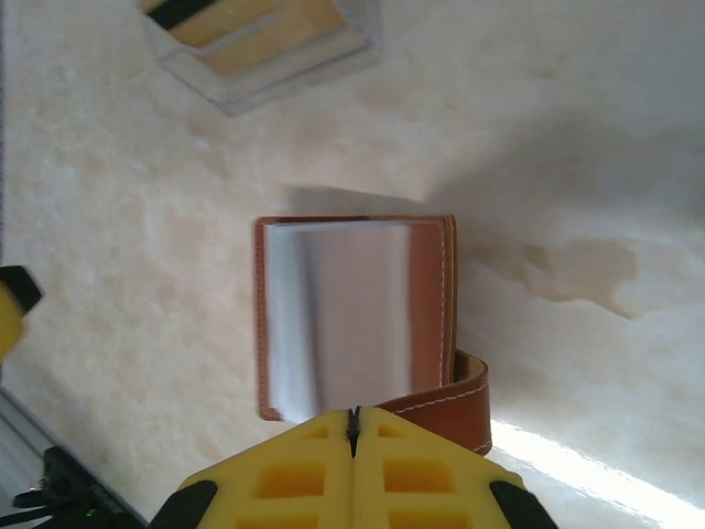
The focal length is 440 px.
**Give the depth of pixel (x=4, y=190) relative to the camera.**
I'd say 0.43 m.

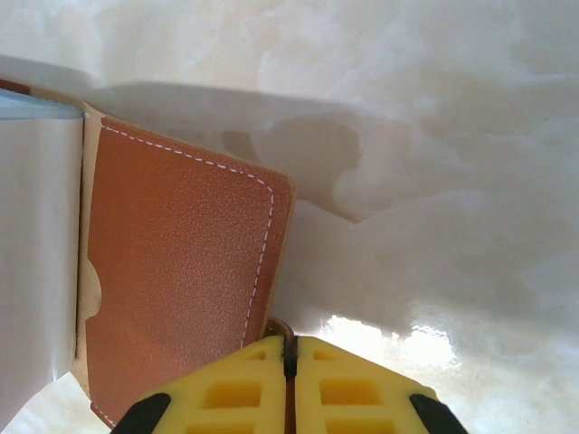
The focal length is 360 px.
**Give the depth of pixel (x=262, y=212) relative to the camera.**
I'd say 0.09 m.

